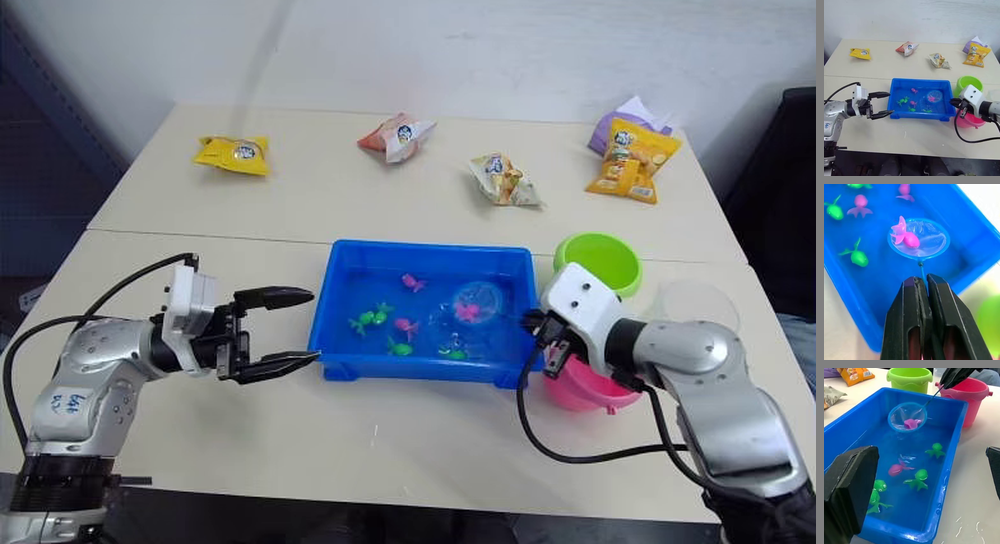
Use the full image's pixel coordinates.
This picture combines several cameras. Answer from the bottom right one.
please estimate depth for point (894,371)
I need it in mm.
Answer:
438 mm.
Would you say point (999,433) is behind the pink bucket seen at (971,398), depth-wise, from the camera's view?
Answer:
Yep.
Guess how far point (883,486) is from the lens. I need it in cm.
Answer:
23 cm.
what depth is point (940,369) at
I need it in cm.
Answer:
46 cm.
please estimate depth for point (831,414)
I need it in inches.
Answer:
17 in.
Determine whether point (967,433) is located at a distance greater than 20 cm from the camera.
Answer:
Yep.
